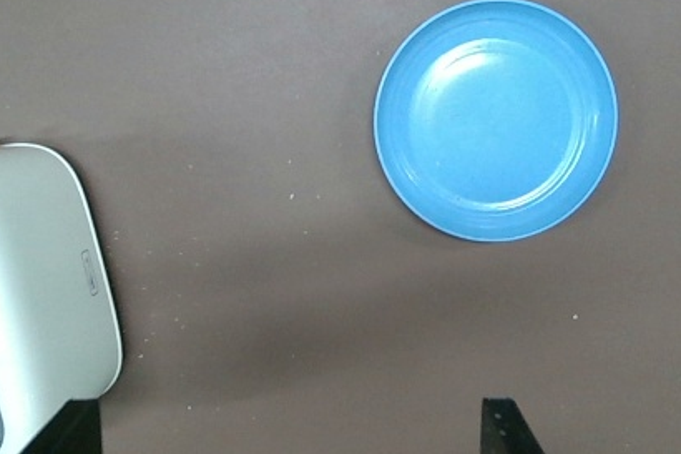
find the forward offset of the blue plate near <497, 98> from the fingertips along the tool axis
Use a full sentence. Counting only the direction the gripper points, the blue plate near <497, 98> is ahead of the jaw tips by 38.1 centimeters.
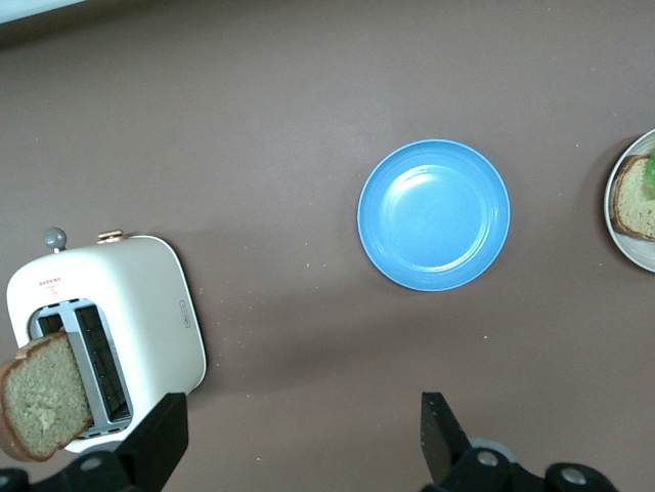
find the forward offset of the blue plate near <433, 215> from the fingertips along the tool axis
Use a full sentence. Counting only the direction the gripper points, the blue plate near <433, 215> is ahead of the jaw tips by 37.6 centimeters.
